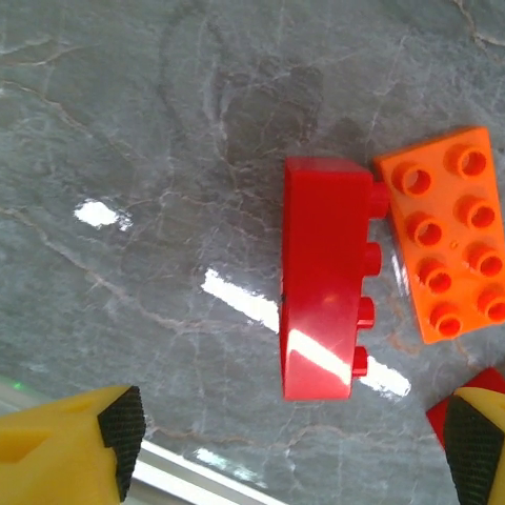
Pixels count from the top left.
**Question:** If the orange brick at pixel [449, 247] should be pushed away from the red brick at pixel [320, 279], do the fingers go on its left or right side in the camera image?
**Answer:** left

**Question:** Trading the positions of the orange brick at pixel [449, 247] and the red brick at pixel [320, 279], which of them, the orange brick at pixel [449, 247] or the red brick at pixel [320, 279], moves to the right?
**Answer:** the red brick

